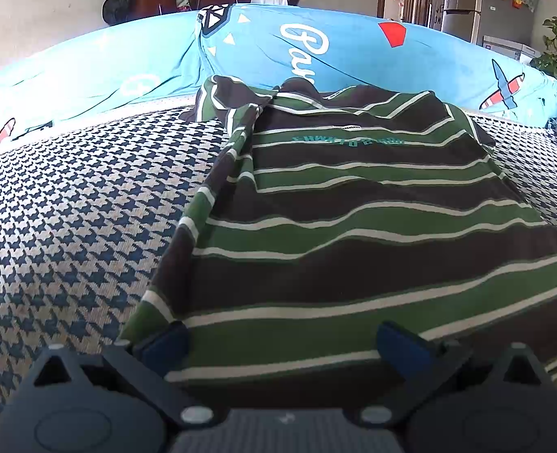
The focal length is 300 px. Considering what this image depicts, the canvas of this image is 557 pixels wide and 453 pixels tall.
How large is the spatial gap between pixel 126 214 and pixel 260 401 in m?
0.205

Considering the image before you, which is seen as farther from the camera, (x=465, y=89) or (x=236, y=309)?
(x=465, y=89)

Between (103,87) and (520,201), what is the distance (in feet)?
2.196

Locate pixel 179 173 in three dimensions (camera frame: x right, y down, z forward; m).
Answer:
(-0.103, -0.056, 0.302)

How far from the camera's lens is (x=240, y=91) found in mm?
344

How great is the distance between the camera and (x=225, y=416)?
59mm

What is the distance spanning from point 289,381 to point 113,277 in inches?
5.62

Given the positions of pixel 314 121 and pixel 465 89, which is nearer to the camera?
pixel 314 121

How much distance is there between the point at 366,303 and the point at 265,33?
0.492 metres

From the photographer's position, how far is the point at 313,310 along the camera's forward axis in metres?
0.168

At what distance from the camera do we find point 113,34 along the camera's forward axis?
1.384 ft

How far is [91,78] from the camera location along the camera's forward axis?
0.442 metres

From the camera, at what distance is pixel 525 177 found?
334 mm

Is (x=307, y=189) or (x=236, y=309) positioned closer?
(x=236, y=309)

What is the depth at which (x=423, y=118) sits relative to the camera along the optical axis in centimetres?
39.3

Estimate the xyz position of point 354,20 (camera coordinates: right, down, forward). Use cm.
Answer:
(13.9, -39.5, 46.8)

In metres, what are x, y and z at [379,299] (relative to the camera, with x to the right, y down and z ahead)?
(0.061, 0.043, 0.173)

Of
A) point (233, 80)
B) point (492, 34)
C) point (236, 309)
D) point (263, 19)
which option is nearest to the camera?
point (236, 309)

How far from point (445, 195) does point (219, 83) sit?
0.945 feet

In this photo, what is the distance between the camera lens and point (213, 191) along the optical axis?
8.44 inches

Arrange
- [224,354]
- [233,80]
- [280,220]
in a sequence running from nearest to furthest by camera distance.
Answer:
[224,354]
[280,220]
[233,80]

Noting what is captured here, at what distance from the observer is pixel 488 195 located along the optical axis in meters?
0.272

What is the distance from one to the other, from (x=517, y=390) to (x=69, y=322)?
0.229m
